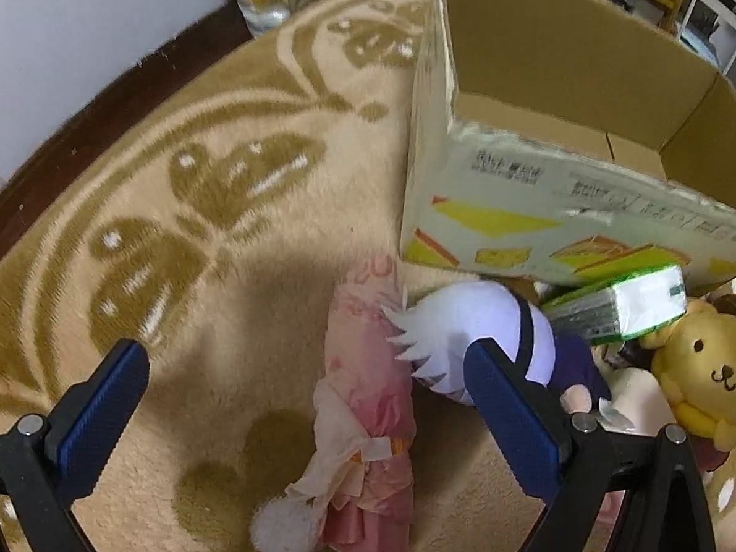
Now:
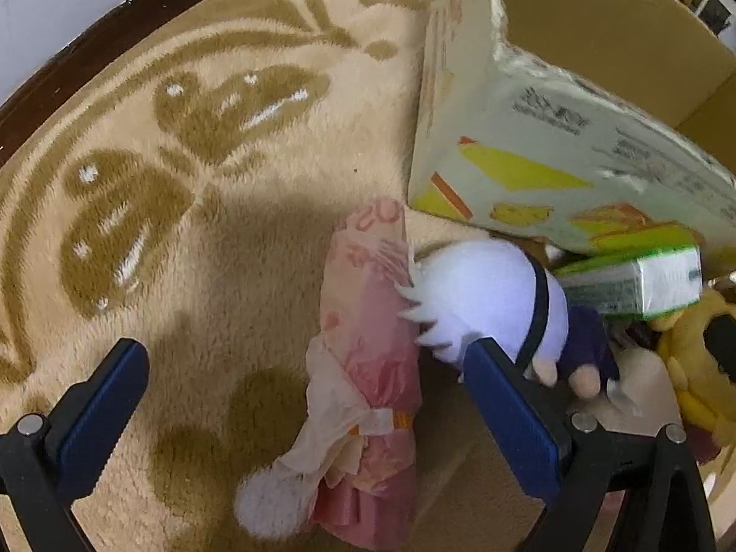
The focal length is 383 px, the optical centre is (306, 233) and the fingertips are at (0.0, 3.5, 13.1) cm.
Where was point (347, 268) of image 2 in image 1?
[347, 317]
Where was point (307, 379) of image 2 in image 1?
[314, 416]
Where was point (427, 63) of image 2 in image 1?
[413, 121]
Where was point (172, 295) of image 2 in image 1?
[192, 346]
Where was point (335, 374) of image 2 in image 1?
[339, 409]
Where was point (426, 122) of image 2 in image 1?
[411, 181]
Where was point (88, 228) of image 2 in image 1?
[114, 288]
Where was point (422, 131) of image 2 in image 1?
[409, 188]
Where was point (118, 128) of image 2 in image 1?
[137, 197]
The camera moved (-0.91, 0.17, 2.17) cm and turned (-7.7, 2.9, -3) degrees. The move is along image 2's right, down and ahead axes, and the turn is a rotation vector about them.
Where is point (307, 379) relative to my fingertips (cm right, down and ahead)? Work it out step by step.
Same point in image 1: (314, 416)
Lens distortion: too large to triangulate
Estimated depth ≈ 15.3 cm
Right of the camera ≈ 0.0 cm
Down from the camera ≈ 6.2 cm
From the fingertips = (right, down, depth) − fingertips = (0.0, 6.2, 15.3) − (0.0, 3.5, 13.1) = (0.0, 2.7, 2.2) cm
If I closed now, would that point be between the fingertips? no
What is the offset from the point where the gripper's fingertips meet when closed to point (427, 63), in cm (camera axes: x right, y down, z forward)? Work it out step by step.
Same point in image 1: (413, 121)
Lens distortion: too large to triangulate
Estimated depth ≈ 18.8 cm
Right of the camera ≈ 6.7 cm
Down from the camera ≈ -9.3 cm
From the fingertips = (right, down, depth) − fingertips = (6.7, -9.3, 18.8) − (0.0, 3.5, 13.1) = (6.7, -12.8, 5.7) cm
If I closed now, would that point be between the fingertips? no
